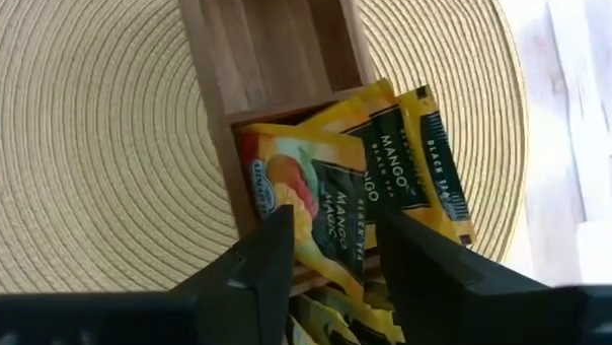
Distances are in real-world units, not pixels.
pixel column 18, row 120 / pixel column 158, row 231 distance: 0.085 m
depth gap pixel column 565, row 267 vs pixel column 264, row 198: 0.105 m
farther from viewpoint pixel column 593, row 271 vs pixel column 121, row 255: pixel column 593, row 271
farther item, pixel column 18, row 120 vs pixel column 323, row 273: pixel column 18, row 120
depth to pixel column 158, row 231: 0.175 m
